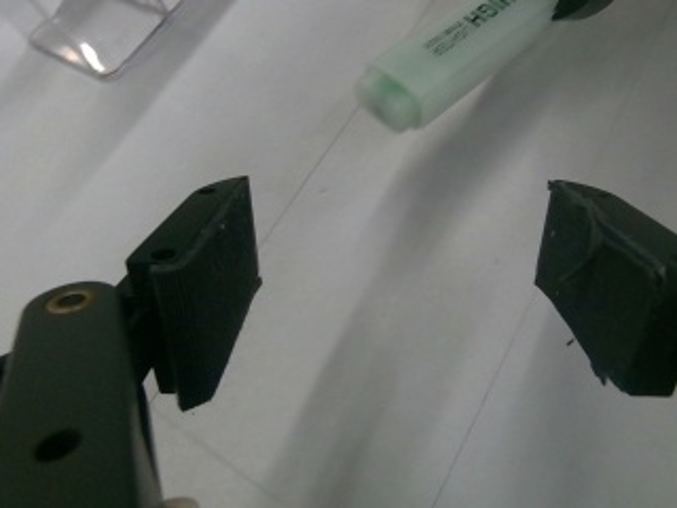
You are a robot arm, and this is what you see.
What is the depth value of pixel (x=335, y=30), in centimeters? 20.1 centimeters from the camera.
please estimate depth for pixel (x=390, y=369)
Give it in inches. 5.8 inches.
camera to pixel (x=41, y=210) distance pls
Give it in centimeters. Depth: 19.1 centimeters.
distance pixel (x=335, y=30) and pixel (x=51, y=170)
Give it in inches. They're about 5.3 inches apart.
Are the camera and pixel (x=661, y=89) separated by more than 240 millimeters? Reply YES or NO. NO
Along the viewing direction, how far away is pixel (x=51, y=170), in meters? I'd say 0.198 meters.
